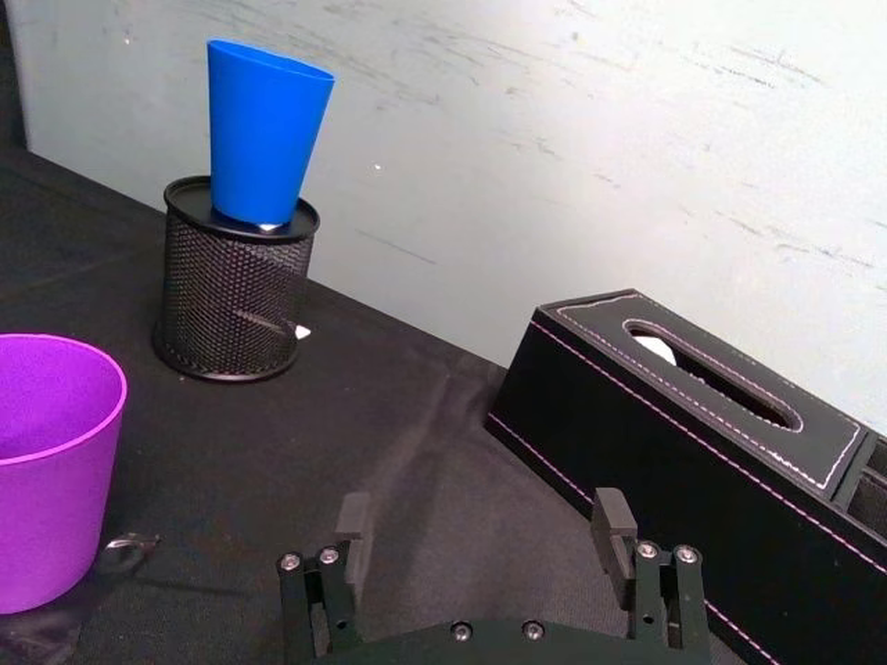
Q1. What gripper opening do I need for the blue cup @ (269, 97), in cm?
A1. 5.1 cm

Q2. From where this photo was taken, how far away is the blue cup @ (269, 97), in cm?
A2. 25.9 cm

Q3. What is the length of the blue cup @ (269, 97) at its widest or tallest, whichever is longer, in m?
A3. 0.093 m

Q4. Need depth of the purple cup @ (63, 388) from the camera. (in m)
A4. 0.200 m

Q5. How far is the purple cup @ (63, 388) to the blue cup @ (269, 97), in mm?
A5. 156 mm

